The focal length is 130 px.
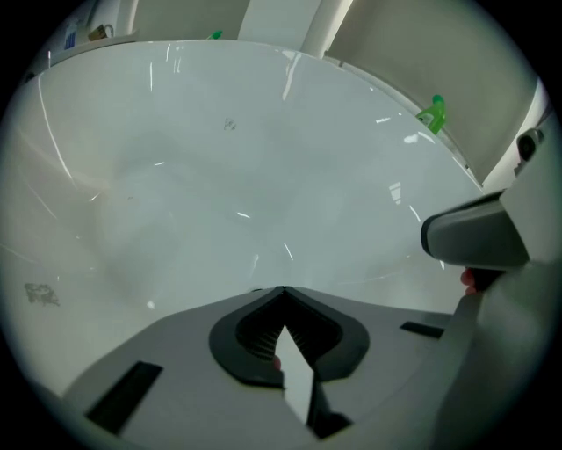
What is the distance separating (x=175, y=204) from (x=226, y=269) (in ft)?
0.83

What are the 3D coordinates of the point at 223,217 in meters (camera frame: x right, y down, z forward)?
(-0.162, -0.016, 0.351)

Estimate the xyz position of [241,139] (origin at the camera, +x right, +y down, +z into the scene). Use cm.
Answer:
(-10.1, -20.8, 28.9)

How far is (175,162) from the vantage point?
14.78 inches

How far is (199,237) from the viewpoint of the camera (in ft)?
1.02

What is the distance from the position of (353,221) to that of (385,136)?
18.0 cm

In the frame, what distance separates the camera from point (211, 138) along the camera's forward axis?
12.24 inches

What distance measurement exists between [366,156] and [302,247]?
25.4 centimetres

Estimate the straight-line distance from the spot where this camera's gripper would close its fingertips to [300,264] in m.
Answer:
0.24

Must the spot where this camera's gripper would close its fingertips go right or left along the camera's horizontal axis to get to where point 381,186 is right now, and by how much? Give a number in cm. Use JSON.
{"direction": "right", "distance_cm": 17.8}

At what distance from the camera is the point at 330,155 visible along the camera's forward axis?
231mm

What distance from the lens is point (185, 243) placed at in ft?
0.96

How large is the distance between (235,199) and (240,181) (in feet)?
0.18

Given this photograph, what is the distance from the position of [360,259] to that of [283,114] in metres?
0.37

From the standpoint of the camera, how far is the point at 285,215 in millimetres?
344

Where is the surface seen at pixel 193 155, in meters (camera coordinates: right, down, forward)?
(-0.284, -0.221, 0.354)

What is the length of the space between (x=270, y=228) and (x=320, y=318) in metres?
0.30

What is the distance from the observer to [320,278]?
1.066 ft

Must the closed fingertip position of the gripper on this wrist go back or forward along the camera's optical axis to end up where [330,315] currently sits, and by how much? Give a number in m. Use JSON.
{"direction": "back", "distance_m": 0.046}

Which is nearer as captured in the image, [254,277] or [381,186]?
[381,186]

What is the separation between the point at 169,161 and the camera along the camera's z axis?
1.228 ft

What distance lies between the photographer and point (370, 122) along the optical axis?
16.7 cm

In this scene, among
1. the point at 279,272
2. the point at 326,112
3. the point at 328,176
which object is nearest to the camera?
the point at 326,112

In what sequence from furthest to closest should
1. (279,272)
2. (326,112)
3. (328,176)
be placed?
1. (279,272)
2. (328,176)
3. (326,112)

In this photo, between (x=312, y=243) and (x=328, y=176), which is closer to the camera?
(x=328, y=176)

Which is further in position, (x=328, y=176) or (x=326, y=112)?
(x=328, y=176)

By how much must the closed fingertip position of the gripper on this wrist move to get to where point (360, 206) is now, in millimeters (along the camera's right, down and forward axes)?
(155, -89, 140)
